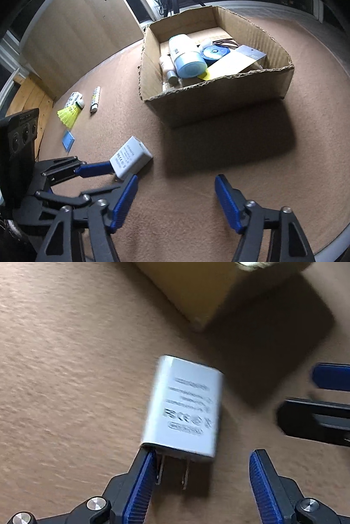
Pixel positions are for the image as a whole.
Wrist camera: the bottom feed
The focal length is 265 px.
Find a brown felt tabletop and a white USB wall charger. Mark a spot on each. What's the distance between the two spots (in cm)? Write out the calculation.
Brown felt tabletop: at (32, 308), depth ~ 14.2 cm
White USB wall charger: at (186, 409), depth ~ 12.6 cm
Gap across the image ~ 12.0 cm
Depth gap = 14.2 - 12.6 = 1.6 cm
Straight-line distance = sqrt(gap across the image**2 + depth gap**2) = sqrt(12.0**2 + 1.6**2) = 12.1 cm
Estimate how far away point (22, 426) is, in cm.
11.9
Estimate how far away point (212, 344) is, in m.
0.181
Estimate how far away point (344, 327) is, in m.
0.255
